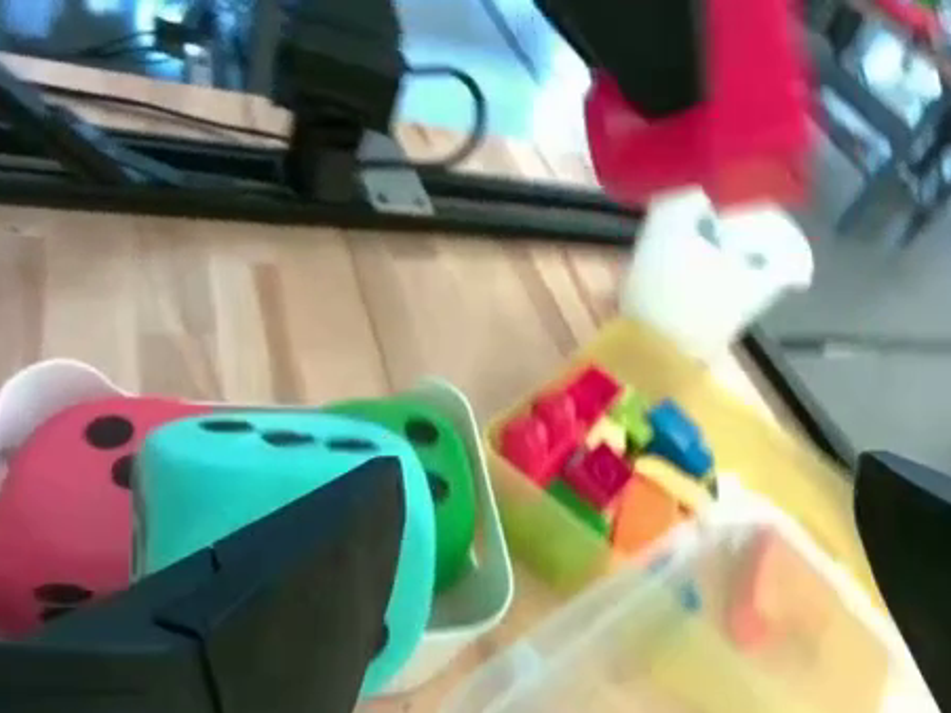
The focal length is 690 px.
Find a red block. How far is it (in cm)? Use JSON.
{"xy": [595, 473], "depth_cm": 41.0}
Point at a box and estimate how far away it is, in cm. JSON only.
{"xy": [57, 382], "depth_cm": 28.1}
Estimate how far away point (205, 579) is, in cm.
6.7
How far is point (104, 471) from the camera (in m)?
0.255
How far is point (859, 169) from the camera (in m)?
3.472
